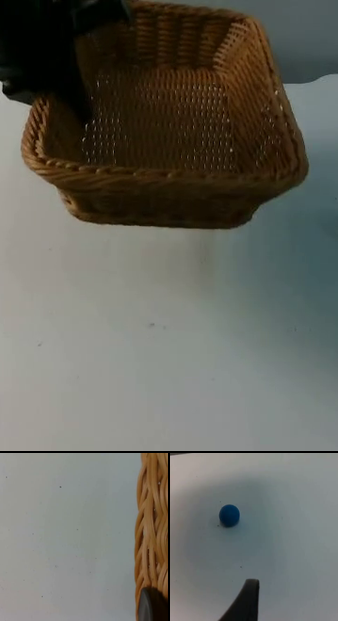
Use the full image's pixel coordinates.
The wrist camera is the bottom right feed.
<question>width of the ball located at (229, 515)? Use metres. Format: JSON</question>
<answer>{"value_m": 0.040}</answer>
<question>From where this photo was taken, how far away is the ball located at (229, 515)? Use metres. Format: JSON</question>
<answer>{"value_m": 0.471}</answer>
